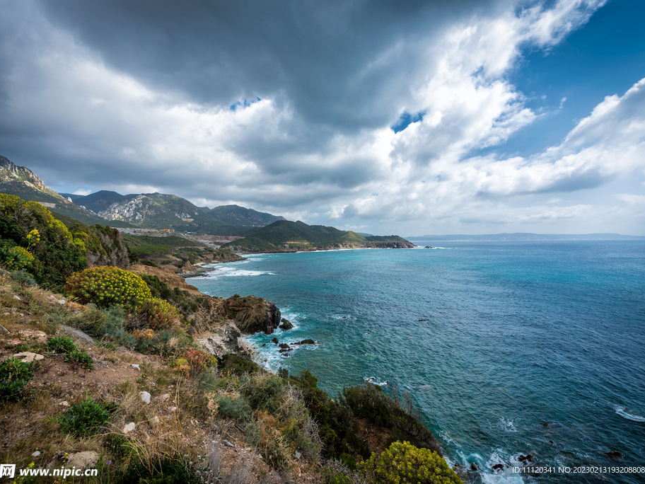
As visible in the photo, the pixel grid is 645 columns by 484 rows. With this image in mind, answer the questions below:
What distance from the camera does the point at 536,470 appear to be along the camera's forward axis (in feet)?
37.0

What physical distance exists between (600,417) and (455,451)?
9.84 metres

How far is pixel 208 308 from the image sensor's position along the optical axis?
26.5 metres

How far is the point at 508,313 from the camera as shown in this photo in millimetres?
32700

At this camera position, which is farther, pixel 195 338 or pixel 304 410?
pixel 195 338

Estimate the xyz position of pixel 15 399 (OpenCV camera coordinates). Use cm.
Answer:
(-538, 277, 371)

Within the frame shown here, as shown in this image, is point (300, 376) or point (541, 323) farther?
point (541, 323)

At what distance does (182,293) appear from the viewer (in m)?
26.5

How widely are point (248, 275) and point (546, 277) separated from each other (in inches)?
2877

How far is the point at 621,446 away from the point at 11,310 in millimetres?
26572

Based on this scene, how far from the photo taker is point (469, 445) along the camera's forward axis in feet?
41.4

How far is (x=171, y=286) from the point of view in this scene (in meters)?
31.8

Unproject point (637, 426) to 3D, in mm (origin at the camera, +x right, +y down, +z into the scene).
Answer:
(17347, 10308, 13849)

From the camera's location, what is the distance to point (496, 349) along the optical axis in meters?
22.8

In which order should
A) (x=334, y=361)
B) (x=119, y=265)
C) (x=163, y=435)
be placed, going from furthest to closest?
(x=119, y=265) → (x=334, y=361) → (x=163, y=435)

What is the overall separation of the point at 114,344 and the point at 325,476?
787 cm

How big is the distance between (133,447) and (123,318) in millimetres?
9453

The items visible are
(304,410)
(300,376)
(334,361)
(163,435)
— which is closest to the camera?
(163,435)

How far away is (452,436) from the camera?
1302 centimetres

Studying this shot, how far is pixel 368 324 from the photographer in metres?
29.1

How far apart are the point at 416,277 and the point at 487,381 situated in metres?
43.4

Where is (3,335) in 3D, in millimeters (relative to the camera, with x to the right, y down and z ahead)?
(-7593, 2243, 5046)

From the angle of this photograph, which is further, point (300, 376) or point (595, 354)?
point (595, 354)
